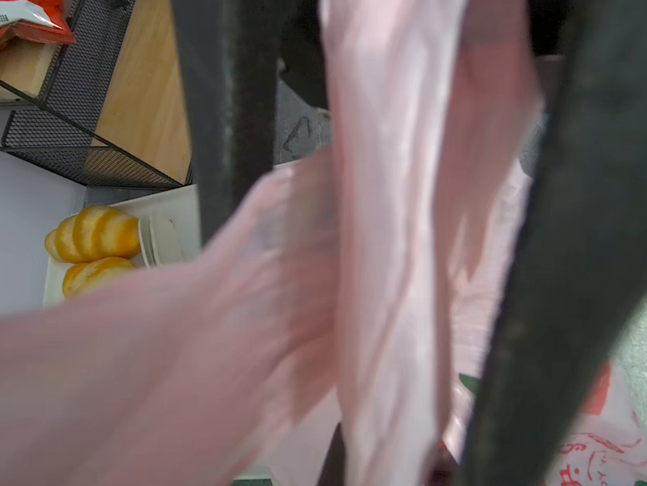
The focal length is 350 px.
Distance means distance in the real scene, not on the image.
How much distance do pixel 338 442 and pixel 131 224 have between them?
0.395m

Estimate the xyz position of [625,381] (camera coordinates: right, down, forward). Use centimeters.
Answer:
(22.2, 9.5, 24.2)

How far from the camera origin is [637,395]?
241 millimetres

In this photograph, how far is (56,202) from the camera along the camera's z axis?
0.485m

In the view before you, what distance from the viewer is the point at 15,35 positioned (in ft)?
0.898

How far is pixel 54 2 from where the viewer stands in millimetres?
263

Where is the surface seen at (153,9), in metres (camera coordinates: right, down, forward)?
(-0.228, -0.296, 0.501)

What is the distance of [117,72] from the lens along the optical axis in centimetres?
49.4

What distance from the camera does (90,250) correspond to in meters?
0.410

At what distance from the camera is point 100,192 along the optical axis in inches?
18.77

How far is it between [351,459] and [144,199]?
0.423 m

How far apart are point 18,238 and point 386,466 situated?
528 millimetres

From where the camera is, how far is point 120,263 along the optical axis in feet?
1.304

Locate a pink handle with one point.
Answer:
[391,200]
